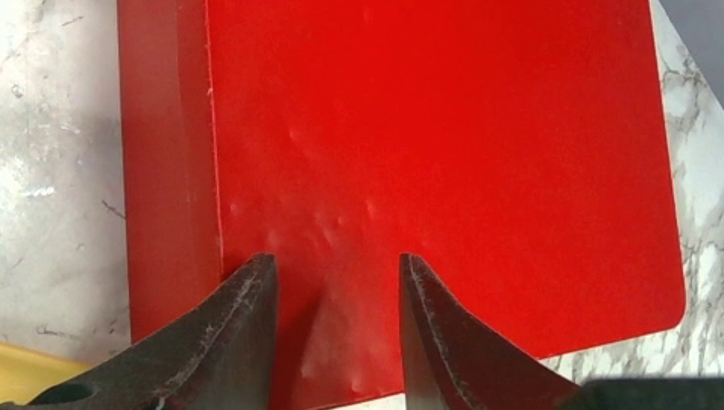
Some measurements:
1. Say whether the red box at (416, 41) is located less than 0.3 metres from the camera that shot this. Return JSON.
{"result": true}
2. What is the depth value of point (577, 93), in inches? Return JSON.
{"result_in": 9.1}
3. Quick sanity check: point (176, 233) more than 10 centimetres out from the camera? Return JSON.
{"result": true}
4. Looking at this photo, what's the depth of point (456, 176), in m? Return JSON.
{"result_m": 0.193}
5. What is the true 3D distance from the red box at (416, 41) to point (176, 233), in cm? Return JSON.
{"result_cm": 8.7}
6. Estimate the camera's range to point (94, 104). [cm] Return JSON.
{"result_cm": 20.1}
